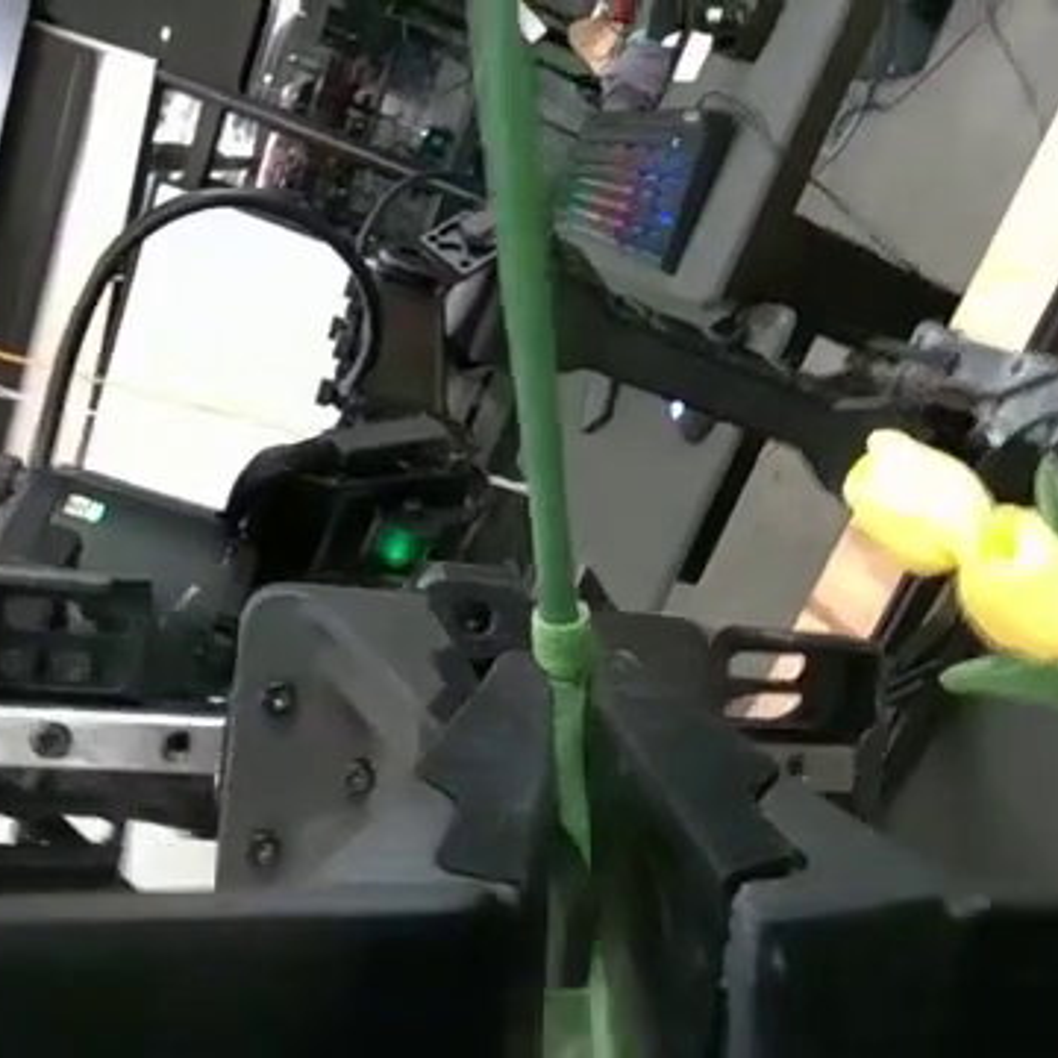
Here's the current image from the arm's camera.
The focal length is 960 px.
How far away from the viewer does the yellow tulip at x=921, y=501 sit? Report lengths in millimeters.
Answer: 288 mm
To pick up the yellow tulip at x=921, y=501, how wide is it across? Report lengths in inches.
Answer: 1.8 in
